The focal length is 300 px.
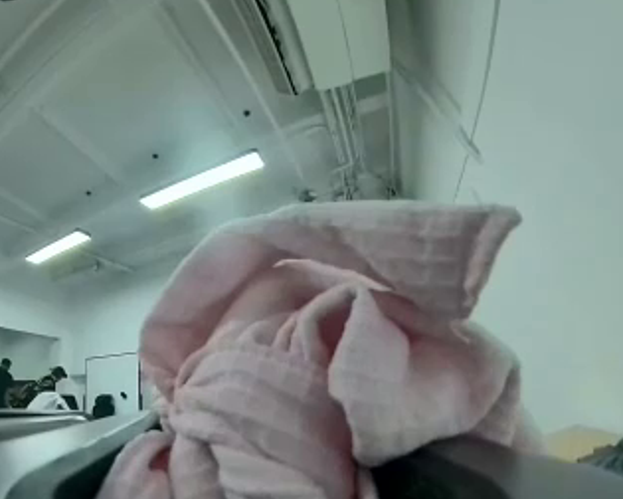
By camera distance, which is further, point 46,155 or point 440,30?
point 46,155

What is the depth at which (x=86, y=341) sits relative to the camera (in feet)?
12.306

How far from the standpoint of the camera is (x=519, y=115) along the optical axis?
41.34 inches

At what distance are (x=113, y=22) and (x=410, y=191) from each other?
3.106 m

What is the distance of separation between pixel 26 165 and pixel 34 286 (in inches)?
98.16

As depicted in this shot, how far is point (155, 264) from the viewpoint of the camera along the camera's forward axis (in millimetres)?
3956

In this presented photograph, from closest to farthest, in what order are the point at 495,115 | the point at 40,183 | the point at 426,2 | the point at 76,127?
the point at 495,115 < the point at 426,2 < the point at 76,127 < the point at 40,183

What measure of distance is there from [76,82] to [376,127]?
268.3cm

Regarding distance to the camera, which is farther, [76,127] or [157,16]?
[76,127]

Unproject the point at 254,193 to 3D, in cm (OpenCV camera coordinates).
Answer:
(-65.4, -66.1, 340.3)

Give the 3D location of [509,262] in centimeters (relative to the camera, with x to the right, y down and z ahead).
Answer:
(104.0, 5.9, 148.1)

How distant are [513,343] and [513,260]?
51.6 cm

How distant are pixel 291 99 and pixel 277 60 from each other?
32.12 inches

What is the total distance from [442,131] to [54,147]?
3404mm

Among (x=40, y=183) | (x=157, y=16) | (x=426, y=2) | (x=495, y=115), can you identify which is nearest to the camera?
(x=495, y=115)

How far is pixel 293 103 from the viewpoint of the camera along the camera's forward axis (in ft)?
8.260

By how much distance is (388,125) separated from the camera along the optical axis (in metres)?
2.770

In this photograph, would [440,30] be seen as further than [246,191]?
No

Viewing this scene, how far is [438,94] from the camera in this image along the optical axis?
5.896ft

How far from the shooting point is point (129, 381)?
3.291 m

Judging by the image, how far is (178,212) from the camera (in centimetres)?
345.8

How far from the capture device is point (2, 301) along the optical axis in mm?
2988

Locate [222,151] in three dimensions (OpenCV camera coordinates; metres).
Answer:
(-0.887, -1.016, 2.897)
